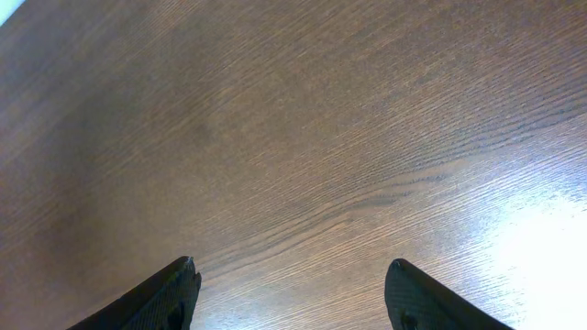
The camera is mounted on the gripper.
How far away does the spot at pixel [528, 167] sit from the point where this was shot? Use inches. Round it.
10 inches
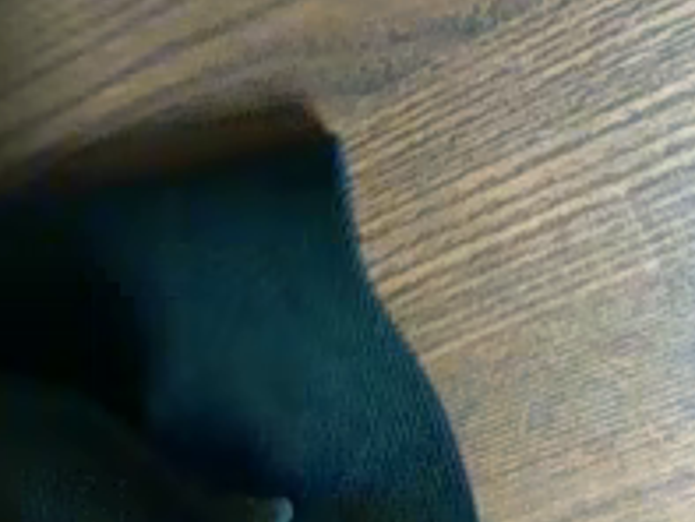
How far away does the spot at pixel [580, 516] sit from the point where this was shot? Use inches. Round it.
7 inches
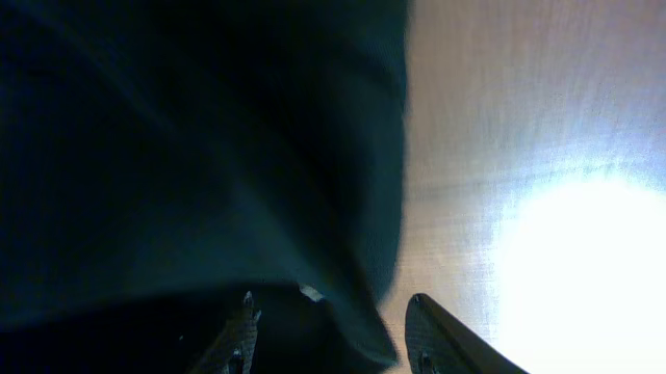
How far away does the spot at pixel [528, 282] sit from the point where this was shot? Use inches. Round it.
6 inches
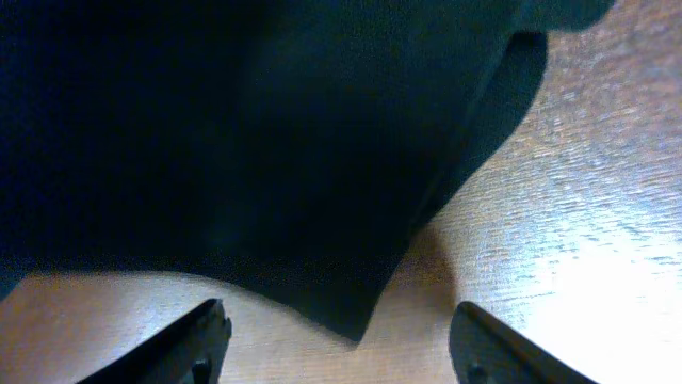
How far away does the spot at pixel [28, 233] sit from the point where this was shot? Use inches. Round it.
5 inches
